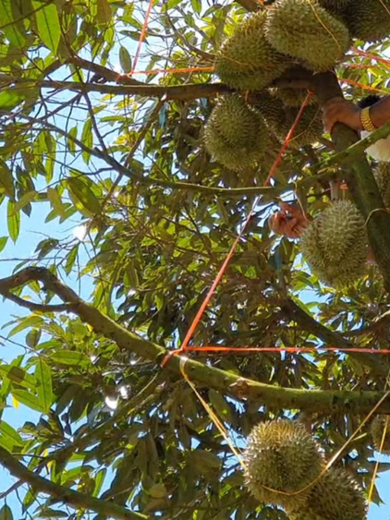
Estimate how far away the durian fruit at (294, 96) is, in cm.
338.5
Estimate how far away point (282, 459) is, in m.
2.73
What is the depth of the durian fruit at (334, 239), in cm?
295.9
